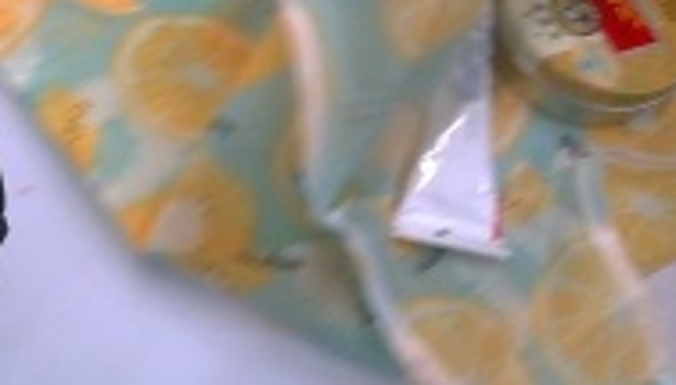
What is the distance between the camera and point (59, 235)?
8.78 inches

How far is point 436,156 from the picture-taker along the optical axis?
0.24m

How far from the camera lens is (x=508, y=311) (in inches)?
9.04

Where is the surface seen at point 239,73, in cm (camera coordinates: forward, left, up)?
(25.1, 3.2, 3.9)

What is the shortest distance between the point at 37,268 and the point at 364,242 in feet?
0.30

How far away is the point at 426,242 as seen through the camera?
228mm

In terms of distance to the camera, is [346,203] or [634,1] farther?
[634,1]

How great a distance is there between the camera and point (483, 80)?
252 millimetres

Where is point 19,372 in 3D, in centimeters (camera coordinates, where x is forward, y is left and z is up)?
(20.7, 8.4, -4.7)

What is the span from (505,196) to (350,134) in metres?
0.08

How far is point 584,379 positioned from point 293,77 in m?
0.12

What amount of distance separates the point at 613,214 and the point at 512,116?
0.04 metres

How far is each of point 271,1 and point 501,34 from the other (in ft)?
0.26

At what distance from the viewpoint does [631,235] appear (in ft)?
0.84

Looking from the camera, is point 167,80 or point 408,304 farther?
point 167,80

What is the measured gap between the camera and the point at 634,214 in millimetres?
259

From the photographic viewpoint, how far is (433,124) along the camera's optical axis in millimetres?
244

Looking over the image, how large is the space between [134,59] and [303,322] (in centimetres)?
9.7

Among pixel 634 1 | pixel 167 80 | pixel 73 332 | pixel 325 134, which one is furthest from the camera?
pixel 634 1

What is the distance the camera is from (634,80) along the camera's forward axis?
0.26 metres

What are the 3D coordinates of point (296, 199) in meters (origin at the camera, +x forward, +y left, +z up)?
(0.210, 0.011, -0.002)

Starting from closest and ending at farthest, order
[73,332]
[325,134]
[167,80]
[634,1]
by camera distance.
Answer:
1. [325,134]
2. [73,332]
3. [167,80]
4. [634,1]

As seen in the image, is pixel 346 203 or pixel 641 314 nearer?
pixel 346 203
